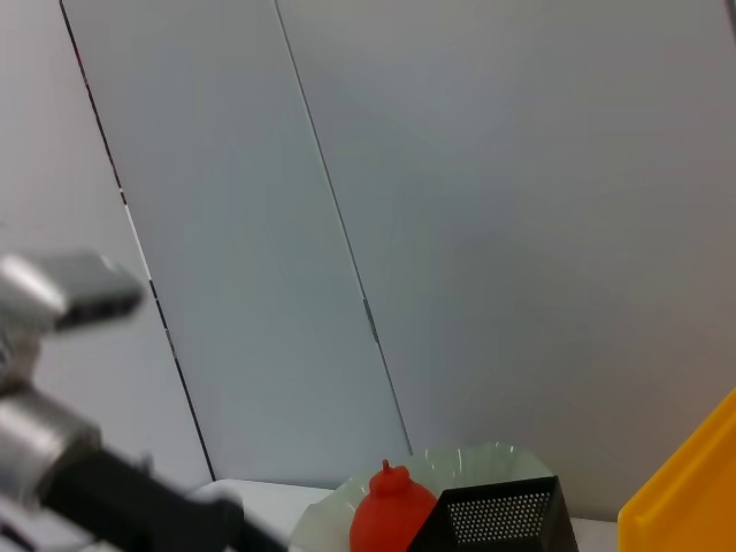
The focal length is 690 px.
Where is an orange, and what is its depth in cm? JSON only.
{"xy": [391, 514], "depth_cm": 55.6}
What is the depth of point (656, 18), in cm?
46.2
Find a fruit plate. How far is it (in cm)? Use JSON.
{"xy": [489, 460], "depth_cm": 63.2}
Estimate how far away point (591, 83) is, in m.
0.502
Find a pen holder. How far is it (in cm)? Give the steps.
Position in the image: (500, 518)
Opposite edges: (430, 514), (567, 514)
Size in the image = 567 - 430 = 137 px
Physical size ~ 7.6 cm
Distance from the camera = focal length * physical size / size in the image = 690 * 7.6 / 137 = 38.3 cm
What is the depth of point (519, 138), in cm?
55.2
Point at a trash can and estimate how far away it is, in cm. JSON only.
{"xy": [690, 495], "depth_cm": 34.1}
